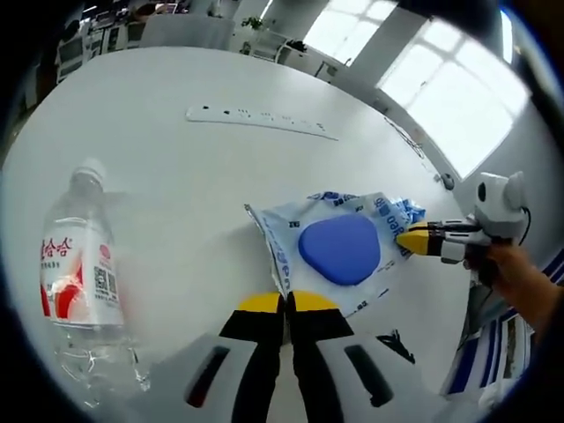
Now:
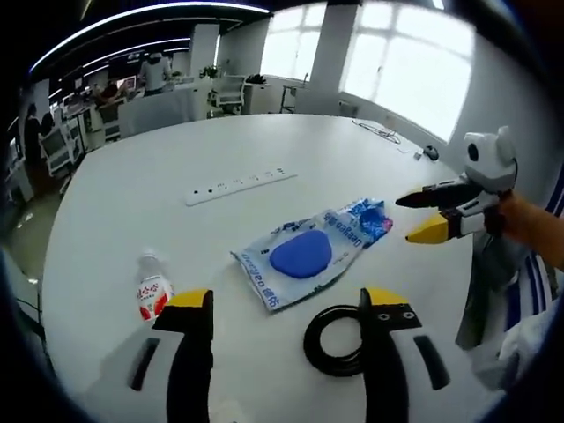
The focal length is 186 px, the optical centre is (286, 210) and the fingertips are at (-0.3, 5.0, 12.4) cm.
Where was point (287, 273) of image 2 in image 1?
[321, 271]
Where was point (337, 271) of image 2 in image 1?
[382, 287]
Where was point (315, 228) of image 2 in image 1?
[362, 213]
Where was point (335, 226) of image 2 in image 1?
[386, 220]
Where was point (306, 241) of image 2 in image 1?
[350, 227]
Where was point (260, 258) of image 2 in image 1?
[287, 234]
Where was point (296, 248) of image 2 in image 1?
[337, 235]
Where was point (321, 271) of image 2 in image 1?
[363, 280]
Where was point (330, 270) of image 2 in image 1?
[374, 281]
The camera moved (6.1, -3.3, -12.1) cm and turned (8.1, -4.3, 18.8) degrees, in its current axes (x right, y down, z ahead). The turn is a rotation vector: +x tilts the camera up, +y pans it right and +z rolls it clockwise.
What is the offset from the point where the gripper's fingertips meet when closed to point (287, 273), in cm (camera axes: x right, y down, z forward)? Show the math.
Match in image 1: (321, 271)
Lens distortion: small
With the camera's turn undone = (321, 271) rotated by (-8.1, 4.3, -18.8) degrees = (362, 285)
Parallax in x = 362 - 287 = 75 px
Pixels from centre = 362 - 286 = 76 px
Depth = (focal length * move right - pixels from centre * move ahead) / parallax = (186 * 6.1 - 76 * (-12.1)) / 75 = (1134.6 - (-919.6)) / 75 = 2054.2 / 75 = 27.4 cm
Right of the camera ~ 0.1 cm
Down from the camera ~ 9.7 cm
From the fingertips = (right, down, depth) - fingertips = (0.1, 9.7, 27.4) - (-0.3, 5.0, 12.4) = (0.4, 4.7, 15.0) cm
Between the fingers? no
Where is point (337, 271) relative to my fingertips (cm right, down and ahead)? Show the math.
Match in image 1: (382, 287)
Lens distortion: too large to triangulate
Estimated depth ~ 27.0 cm
Right of the camera ~ 7.8 cm
Down from the camera ~ 9.6 cm
From the fingertips = (right, down, depth) - fingertips = (7.8, 9.6, 27.0) - (-0.3, 5.0, 12.4) = (8.1, 4.6, 14.6) cm
Between the fingers? no
